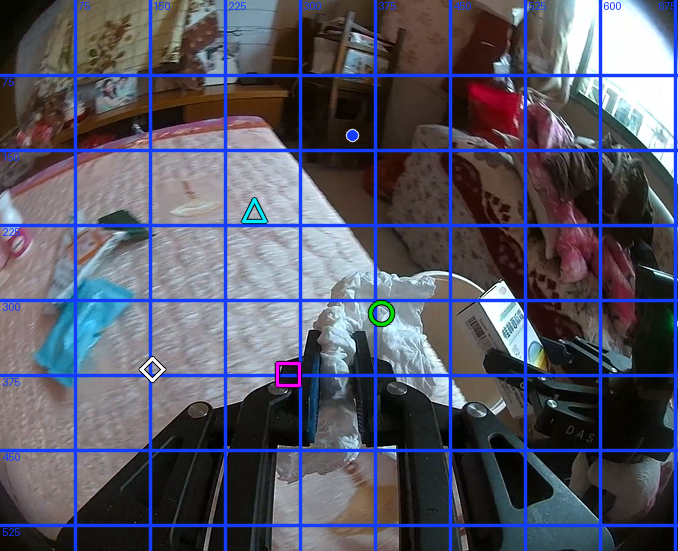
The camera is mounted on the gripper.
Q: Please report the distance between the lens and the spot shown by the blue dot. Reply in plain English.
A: The depth at the spot shown by the blue dot is 1241 millimeters.
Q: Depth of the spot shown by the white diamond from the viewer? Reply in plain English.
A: The distance from the camera to the spot shown by the white diamond is 164 millimeters.
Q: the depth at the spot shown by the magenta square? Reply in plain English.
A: From the lens, the spot shown by the magenta square is about 88 millimeters away.
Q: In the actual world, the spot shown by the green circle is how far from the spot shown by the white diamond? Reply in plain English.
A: The direct distance between the spot shown by the green circle and the spot shown by the white diamond works out to 185 millimeters.
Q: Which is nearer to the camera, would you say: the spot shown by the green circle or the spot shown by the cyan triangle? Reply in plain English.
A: Between the spot shown by the green circle and the spot shown by the cyan triangle, the one closer to the camera is the spot shown by the green circle.
